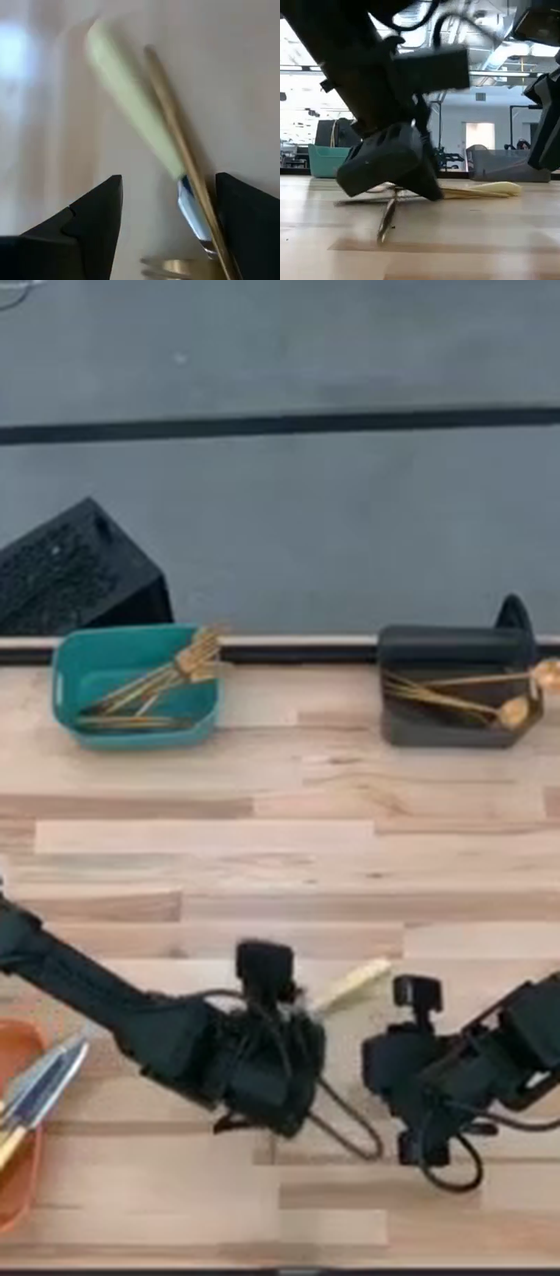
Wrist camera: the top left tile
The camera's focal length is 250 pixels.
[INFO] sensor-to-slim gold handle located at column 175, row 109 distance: 112 mm.
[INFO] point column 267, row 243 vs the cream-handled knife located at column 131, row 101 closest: Point column 267, row 243.
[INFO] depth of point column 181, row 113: 111 mm.
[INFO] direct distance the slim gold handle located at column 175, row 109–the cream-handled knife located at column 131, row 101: 24 mm.
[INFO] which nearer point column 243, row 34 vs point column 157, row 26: Point column 243, row 34.
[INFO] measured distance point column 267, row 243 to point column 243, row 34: 77 mm.
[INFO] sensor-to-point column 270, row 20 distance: 94 mm.
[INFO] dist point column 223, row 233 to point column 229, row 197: 16 mm.
